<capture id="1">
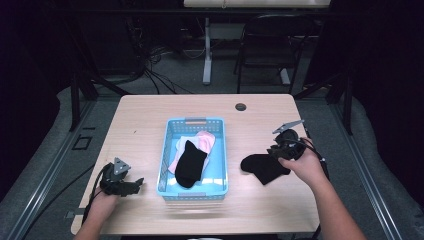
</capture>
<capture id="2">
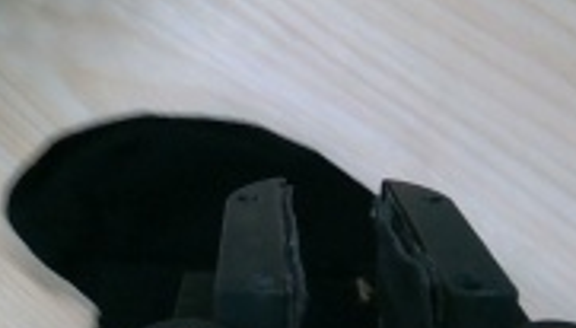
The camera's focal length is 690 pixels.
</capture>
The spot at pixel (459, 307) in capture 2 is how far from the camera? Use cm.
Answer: Its depth is about 7.5 centimeters.
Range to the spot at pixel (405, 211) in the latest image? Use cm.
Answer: Around 9.8 centimeters.
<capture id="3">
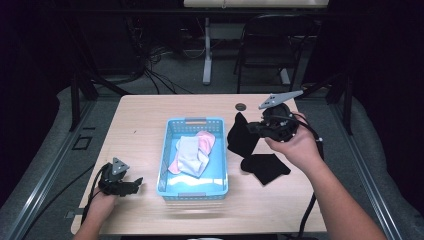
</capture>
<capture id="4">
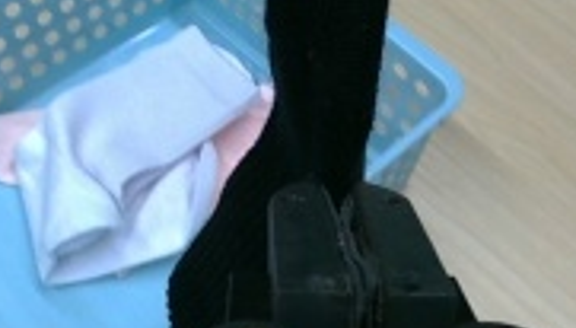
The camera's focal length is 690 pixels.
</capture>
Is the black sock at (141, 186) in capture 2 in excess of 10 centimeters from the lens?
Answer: Yes
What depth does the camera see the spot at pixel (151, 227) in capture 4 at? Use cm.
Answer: About 35.9 centimeters from the camera.
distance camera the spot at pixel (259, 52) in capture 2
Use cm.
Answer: It's about 23.1 centimeters away.
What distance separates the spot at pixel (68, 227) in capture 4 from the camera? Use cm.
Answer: It's roughly 33.3 centimeters from the lens.
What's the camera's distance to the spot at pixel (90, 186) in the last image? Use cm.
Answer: 34.4 centimeters, roughly.
